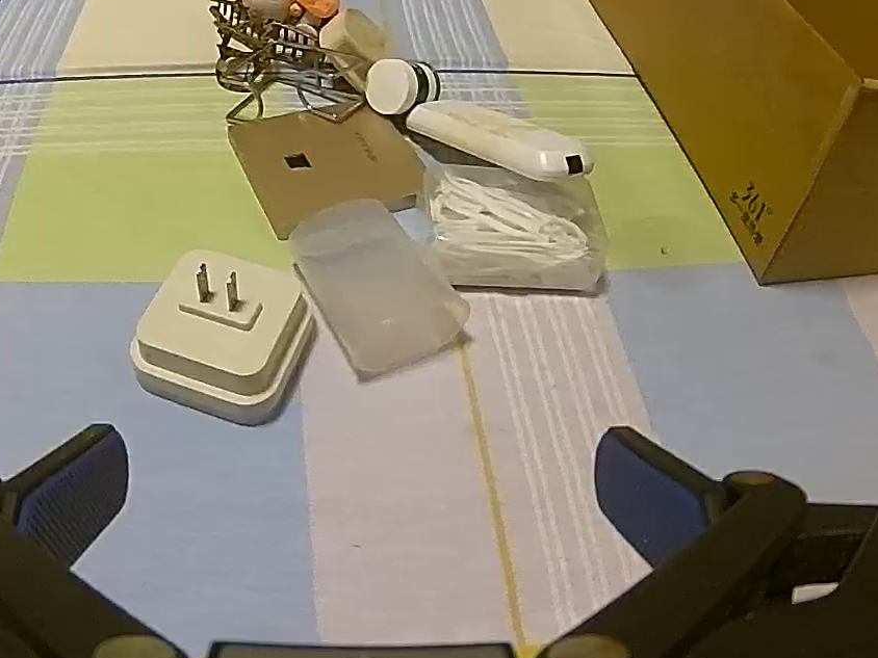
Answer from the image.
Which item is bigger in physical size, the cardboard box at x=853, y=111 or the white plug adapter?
The cardboard box.
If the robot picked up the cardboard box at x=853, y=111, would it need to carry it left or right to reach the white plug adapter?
Left.
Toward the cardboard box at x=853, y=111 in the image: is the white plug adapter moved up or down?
Up.
